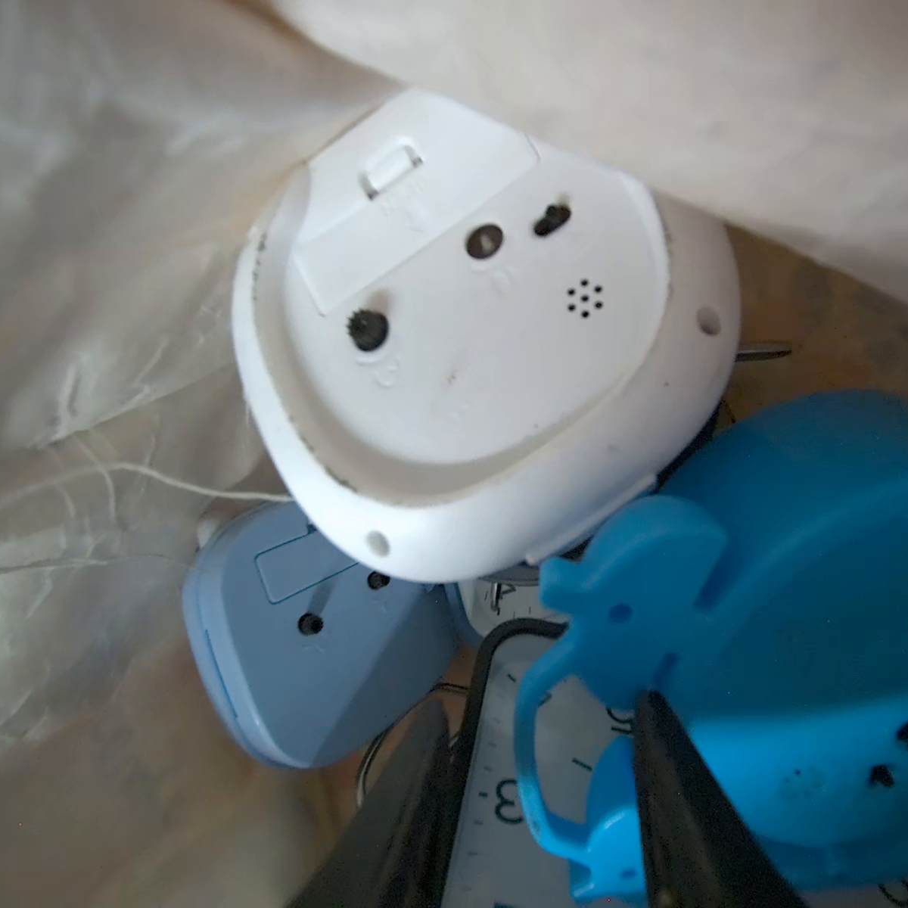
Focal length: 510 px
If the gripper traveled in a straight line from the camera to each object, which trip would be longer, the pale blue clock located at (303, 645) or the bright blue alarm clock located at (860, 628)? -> the pale blue clock
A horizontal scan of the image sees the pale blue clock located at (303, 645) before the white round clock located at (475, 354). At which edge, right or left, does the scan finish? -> right
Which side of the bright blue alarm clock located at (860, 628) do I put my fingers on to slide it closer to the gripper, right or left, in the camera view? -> right
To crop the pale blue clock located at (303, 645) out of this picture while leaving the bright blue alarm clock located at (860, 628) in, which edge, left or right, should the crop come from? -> left
